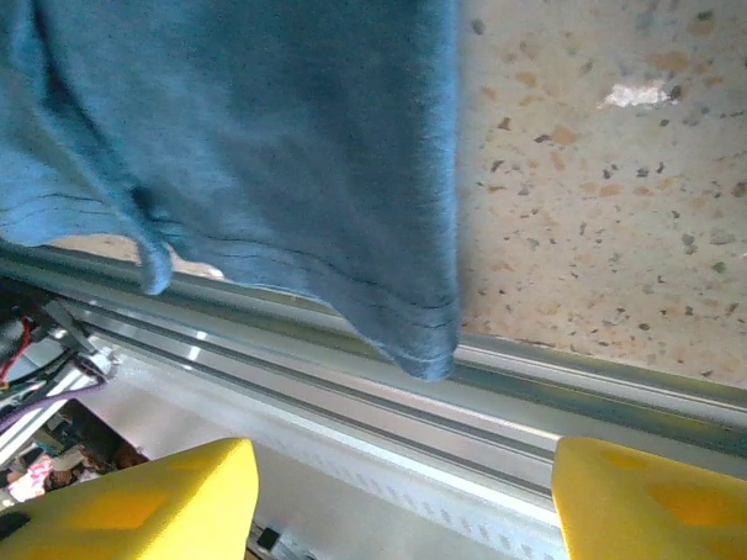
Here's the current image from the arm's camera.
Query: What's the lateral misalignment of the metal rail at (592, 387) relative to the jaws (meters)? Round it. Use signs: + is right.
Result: +0.06
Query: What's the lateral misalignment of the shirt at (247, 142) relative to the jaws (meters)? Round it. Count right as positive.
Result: -0.04
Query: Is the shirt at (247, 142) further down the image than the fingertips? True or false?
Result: false
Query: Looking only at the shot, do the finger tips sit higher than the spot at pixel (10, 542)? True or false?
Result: true
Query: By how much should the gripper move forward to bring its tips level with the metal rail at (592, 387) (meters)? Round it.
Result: 0.05
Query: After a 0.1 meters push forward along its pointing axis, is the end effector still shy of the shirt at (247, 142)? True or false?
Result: false
